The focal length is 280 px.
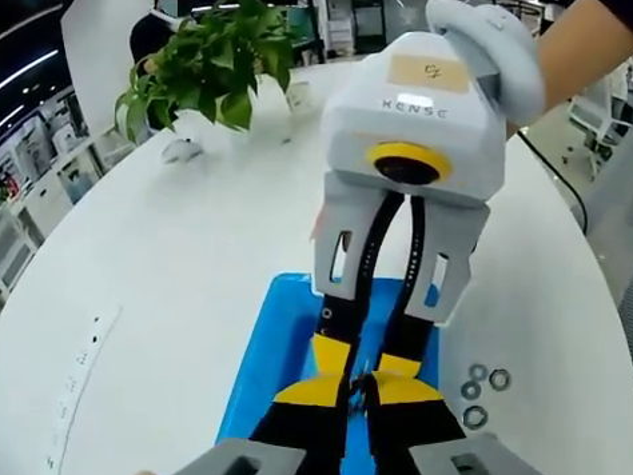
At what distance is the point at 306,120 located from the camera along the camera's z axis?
2.107 feet

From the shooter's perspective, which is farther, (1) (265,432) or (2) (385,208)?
(2) (385,208)

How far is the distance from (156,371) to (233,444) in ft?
0.76

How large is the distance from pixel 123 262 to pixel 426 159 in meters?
0.45

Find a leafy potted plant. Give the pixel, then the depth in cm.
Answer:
(203,58), 36.1 cm

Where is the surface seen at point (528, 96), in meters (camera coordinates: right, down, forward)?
(0.068, -0.049, 0.066)

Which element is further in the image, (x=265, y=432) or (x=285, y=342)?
(x=285, y=342)

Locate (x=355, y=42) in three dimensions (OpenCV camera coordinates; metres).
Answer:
(0.730, -4.474, 5.281)

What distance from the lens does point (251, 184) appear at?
1.461 ft

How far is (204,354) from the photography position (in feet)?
0.77

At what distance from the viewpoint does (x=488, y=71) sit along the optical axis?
6.9 centimetres

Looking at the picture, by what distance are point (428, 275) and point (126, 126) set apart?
542 millimetres

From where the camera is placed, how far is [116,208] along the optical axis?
0.52 m

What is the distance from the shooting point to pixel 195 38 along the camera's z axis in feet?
1.27

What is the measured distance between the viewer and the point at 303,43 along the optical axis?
1419 millimetres

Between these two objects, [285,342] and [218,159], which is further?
[218,159]

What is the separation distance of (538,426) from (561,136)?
10.916ft

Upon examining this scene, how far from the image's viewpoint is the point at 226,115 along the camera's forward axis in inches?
17.87
